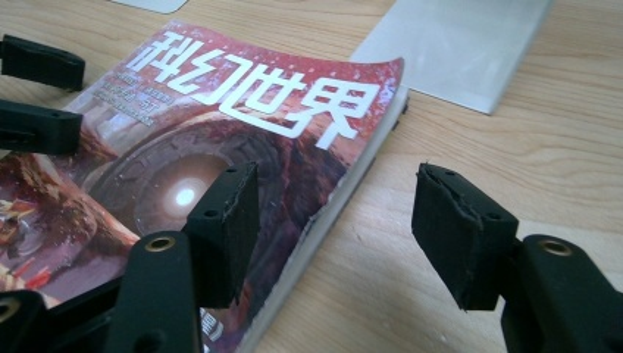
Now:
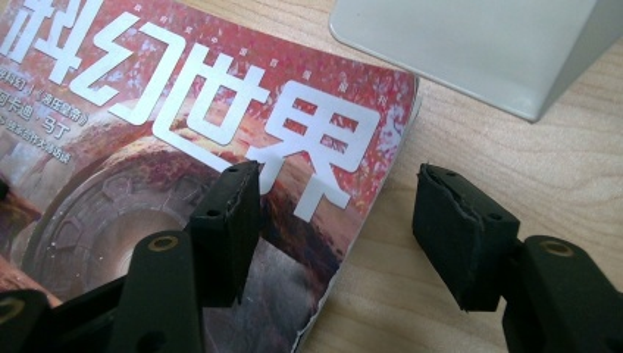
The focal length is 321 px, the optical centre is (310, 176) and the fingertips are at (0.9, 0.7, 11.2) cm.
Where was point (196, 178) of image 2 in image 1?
[245, 134]
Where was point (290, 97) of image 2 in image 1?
[320, 85]
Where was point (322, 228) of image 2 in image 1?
[336, 152]
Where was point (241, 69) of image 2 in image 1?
[288, 75]
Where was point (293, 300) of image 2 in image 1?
[308, 200]
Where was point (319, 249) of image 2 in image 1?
[333, 164]
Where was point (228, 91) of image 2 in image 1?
[277, 86]
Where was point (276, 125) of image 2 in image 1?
[309, 100]
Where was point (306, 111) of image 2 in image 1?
[330, 91]
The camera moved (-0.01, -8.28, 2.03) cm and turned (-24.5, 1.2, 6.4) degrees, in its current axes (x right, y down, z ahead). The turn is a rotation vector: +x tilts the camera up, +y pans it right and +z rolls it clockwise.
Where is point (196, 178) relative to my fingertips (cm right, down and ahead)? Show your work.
Same point in image 1: (245, 134)
Lens distortion: small
Corrected for the turn = (245, 134) rotated by (24.5, -1.2, -6.4) degrees = (213, -15)
Disparity in y = -15 − 178 = -193 px
Pixels from centre = -15 − 176 = -191 px
Depth = (focal length × move down − pixels from centre × move ahead) / disparity = (321 × (-8.28) − (-191) × 2.03) / (-193) = (-2657.88 − (-387.73)) / (-193) = -2270.15 / (-193) = 11.8 cm
Right of the camera = (x − centre x) × depth / focal length = (196 − 310) × 11.8 / 321 = -4.2 cm
Down from the camera = (y − centre y) × depth / focal length = (178 − 176) × 11.8 / 321 = 0.1 cm
From the fingertips = (right, down, depth) − fingertips = (-4.2, 0.1, 11.8) − (0.9, 0.7, 11.2) = (-5.1, -0.6, 0.6) cm
Would the fingertips close on that exact spot? no
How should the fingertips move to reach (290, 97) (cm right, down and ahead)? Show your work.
Same point in image 1: (320, 85)
Lens distortion: small
Corrected for the turn = (320, 85) rotated by (24.5, -1.2, -6.4) degrees = (293, -96)
Disparity in y = -96 − 97 = -193 px
Pixels from centre = -96 − 176 = -272 px
Depth = (focal length × move down − pixels from centre × move ahead) / disparity = (321 × (-8.28) − (-272) × 2.03) / (-193) = (-2657.88 − (-552.16)) / (-193) = -2105.72 / (-193) = 10.9 cm
Right of the camera = (x − centre x) × depth / focal length = (290 − 310) × 10.9 / 321 = -0.7 cm
Down from the camera = (y − centre y) × depth / focal length = (97 − 176) × 10.9 / 321 = -2.7 cm
From the fingertips = (right, down, depth) − fingertips = (-0.7, -2.7, 10.9) − (0.9, 0.7, 11.2) = (-1.6, -3.4, -0.3) cm
Would the fingertips close on that exact spot? no
